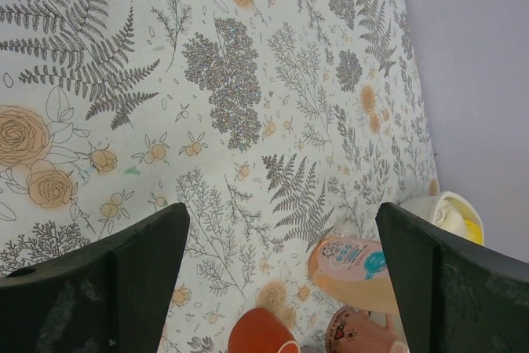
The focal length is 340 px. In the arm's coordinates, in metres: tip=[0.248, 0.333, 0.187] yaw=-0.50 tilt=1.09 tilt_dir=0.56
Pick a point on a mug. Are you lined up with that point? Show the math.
Mug: at (355, 335)
Spot straight below the gripper: (137, 192)
Offset right in the image ≈ 0.266 m
Offset up in the image ≈ -0.197 m
Image right, in the arm's axes = (cos(yaw), sin(yaw)) = (cos(-0.50), sin(-0.50)) = (0.878, -0.479)
Image up, in the arm's axes = (-sin(yaw), cos(yaw)) = (0.479, 0.878)
Move = offset right × image right + offset up × image up = 0.266 × (0.878, -0.479) + (-0.197) × (0.479, 0.878) = (0.139, -0.300) m
Target = tip + move = (0.248, 0.333) + (0.139, -0.300) = (0.387, 0.033) m
Distance to move = √(0.139² + (-0.300)²) = 0.331 m
Lined up (within 0.02 m)? 0.331 ≥ 0.02, so no
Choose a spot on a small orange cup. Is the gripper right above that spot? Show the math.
Small orange cup: at (260, 335)
Spot straight below the gripper: (137, 192)
Offset right in the image ≈ 0.112 m
Offset up in the image ≈ -0.147 m
Image right, in the arm's axes = (cos(yaw), sin(yaw)) = (cos(-0.50), sin(-0.50)) = (0.878, -0.479)
Image up, in the arm's axes = (-sin(yaw), cos(yaw)) = (0.479, 0.878)
Move = offset right × image right + offset up × image up = 0.112 × (0.878, -0.479) + (-0.147) × (0.479, 0.878) = (0.028, -0.183) m
Target = tip + move = (0.248, 0.333) + (0.028, -0.183) = (0.276, 0.150) m
Distance to move = √(0.028² + (-0.183)²) = 0.185 m
Lined up (within 0.02 m)? 0.185 ≥ 0.02, so no
